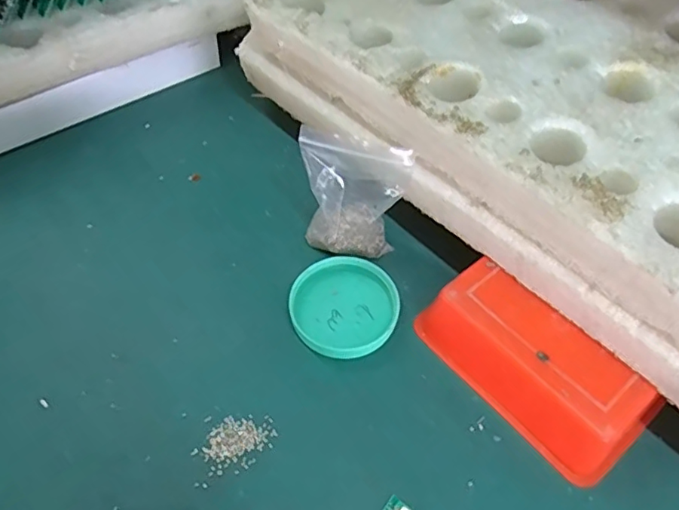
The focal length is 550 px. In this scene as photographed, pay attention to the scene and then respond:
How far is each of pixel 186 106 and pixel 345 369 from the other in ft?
0.904

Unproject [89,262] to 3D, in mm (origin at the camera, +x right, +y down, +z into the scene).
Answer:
(-169, 5, 372)

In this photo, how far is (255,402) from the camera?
0.311 meters

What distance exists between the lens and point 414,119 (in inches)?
12.39

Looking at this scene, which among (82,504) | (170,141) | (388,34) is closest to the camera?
(82,504)

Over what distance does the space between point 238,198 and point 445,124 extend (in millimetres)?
175

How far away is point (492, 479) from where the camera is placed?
0.948 feet

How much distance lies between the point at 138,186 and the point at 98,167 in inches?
1.52

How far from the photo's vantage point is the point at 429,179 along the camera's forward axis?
1.076 ft

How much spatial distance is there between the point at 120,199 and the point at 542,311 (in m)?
0.303

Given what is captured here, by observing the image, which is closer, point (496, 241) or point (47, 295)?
point (496, 241)

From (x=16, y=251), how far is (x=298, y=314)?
0.201m

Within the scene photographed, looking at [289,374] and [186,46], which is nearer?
[289,374]

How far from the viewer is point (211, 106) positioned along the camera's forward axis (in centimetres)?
46.6

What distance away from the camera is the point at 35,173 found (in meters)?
0.417

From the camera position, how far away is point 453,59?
0.330 meters

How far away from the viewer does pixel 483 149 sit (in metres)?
0.287

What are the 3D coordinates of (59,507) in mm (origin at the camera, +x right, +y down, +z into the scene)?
(-142, 127, 278)

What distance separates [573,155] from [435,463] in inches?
6.93

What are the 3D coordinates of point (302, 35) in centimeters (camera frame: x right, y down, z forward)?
(-2.4, -14.4, 36.0)

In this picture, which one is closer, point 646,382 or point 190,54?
point 646,382

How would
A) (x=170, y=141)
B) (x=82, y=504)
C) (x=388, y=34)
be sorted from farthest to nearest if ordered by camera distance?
(x=170, y=141)
(x=388, y=34)
(x=82, y=504)

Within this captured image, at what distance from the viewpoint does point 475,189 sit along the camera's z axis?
1.016 feet
